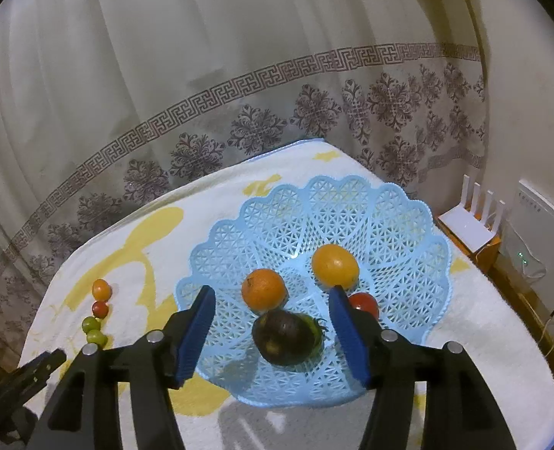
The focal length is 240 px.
Operator: Estimate depth: the point at [169, 310].
Robot: 24.5 centimetres.
Operator: Estimate depth: the point at [466, 301].
Robot: 14.1 centimetres.
Operator: Estimate depth: the point at [339, 118].
Robot: 52.7 centimetres.
Operator: Estimate depth: the point at [90, 192].
Robot: 48.8 centimetres.
Operator: Estimate depth: the point at [374, 323].
Robot: 8.3 centimetres.
Operator: Estimate depth: the point at [115, 203].
Robot: 51.4 centimetres.
Operator: What's the range from the camera to the point at [238, 200]?
Robot: 36.2 centimetres.
